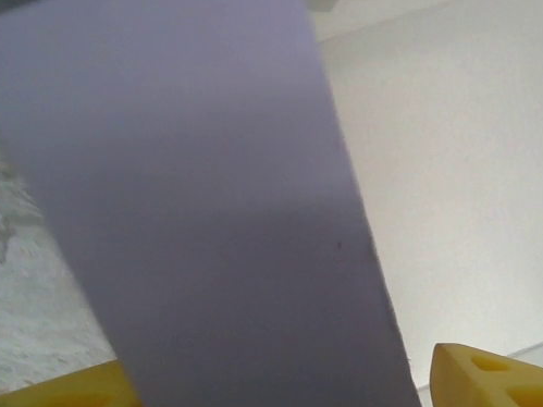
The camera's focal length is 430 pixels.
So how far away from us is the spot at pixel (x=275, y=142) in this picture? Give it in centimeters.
6 cm
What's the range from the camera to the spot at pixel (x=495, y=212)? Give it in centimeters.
21 cm
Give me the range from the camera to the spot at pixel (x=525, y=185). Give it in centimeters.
20 cm
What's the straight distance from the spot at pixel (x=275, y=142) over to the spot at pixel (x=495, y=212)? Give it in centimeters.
19 cm
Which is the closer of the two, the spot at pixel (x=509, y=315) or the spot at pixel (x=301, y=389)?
the spot at pixel (x=301, y=389)
